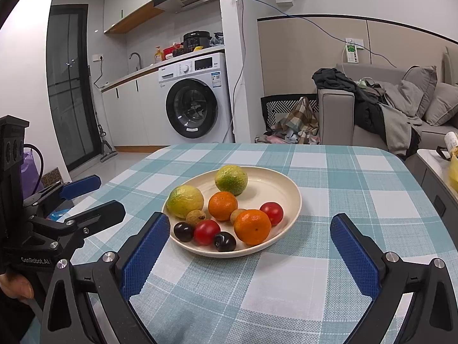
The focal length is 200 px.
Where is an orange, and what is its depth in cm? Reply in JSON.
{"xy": [252, 225], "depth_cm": 19.9}
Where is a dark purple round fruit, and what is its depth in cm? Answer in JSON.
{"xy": [224, 240], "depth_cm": 19.5}
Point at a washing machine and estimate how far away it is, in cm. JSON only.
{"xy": [194, 88], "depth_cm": 132.8}
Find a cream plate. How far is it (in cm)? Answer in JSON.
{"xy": [266, 186], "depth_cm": 32.1}
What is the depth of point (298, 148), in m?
0.475
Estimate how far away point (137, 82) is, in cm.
154.9
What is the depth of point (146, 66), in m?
1.959
